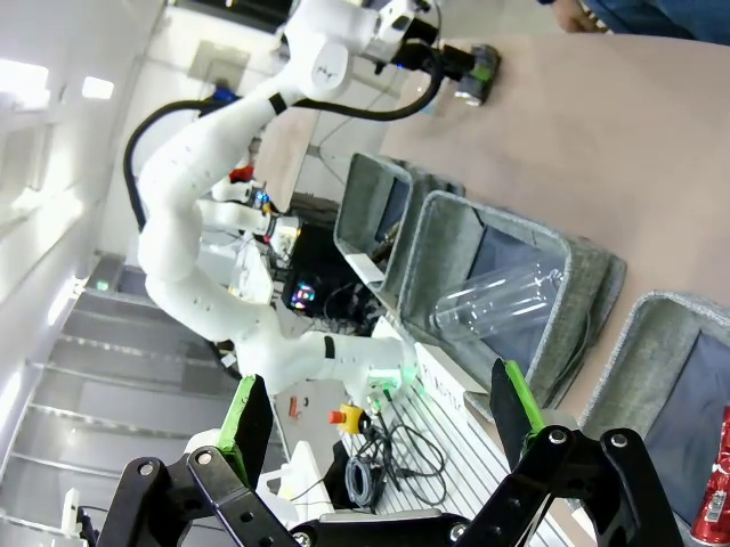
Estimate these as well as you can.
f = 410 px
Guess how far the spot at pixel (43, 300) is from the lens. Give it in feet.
10.1
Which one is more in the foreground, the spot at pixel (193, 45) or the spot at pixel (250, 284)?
spot at pixel (250, 284)
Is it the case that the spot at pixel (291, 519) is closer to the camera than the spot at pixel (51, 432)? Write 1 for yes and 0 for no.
1
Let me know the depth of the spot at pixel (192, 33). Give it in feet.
13.8
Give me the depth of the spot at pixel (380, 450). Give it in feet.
3.3
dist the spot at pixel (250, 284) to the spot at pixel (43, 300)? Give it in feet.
8.2
